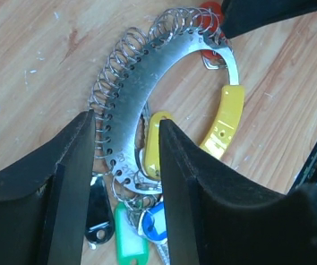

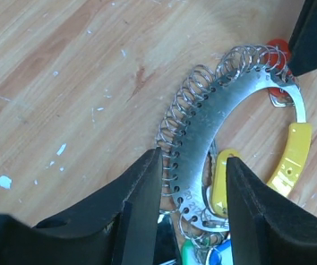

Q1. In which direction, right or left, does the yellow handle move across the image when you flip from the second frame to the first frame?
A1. left

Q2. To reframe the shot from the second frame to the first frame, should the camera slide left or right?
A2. right

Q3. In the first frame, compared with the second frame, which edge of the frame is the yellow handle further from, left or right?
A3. right

